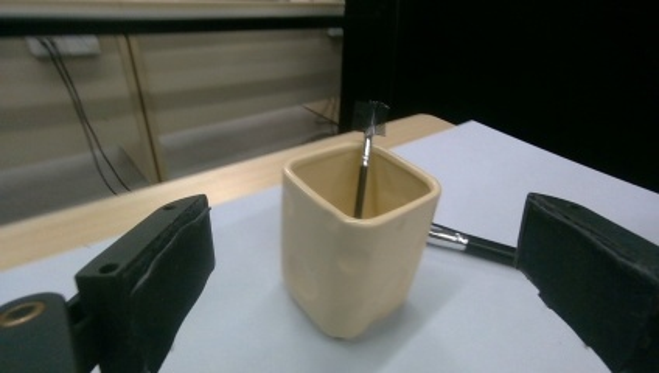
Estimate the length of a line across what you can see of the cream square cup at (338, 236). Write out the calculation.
Physical size ≈ 9.5 cm
Edge pixels: (281, 219), (418, 260)
Size in pixels = √((418 - 281)² + (260 - 219)²) = 143 px
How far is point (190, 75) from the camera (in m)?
1.325
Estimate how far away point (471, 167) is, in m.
0.465
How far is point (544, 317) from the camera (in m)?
0.265
